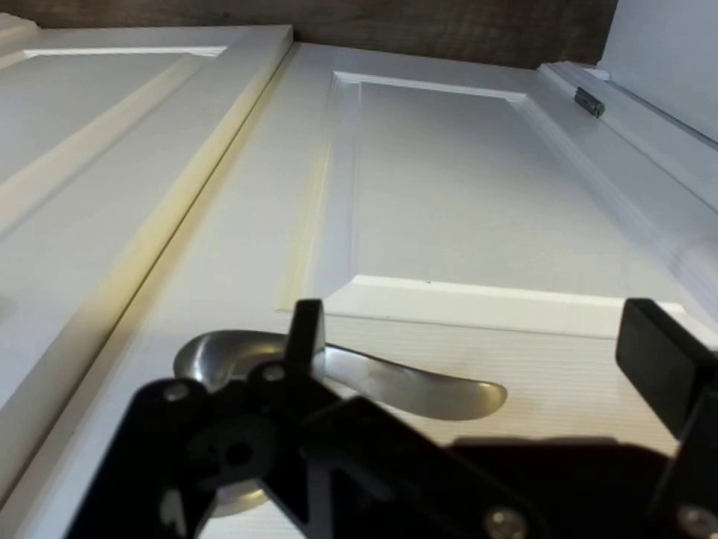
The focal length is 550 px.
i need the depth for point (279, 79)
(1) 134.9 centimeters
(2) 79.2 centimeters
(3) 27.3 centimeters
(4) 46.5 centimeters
(2) 79.2 centimeters
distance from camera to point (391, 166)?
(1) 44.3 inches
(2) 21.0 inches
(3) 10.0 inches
(2) 21.0 inches
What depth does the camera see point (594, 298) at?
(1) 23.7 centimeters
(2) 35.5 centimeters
(2) 35.5 centimeters
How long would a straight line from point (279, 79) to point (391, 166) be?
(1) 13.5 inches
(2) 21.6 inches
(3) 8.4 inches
(1) 13.5 inches
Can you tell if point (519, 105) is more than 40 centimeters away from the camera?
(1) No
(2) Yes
(2) Yes
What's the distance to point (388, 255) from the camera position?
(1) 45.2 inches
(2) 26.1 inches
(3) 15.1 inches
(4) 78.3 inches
(3) 15.1 inches
